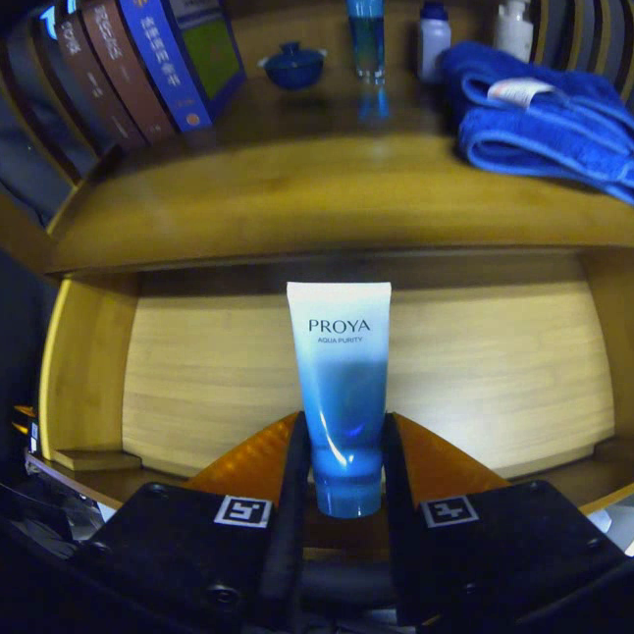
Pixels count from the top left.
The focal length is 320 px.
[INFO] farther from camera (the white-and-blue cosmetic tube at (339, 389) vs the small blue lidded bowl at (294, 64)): small blue lidded bowl
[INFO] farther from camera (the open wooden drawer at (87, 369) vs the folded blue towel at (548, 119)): open wooden drawer
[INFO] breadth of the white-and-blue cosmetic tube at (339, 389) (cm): 3
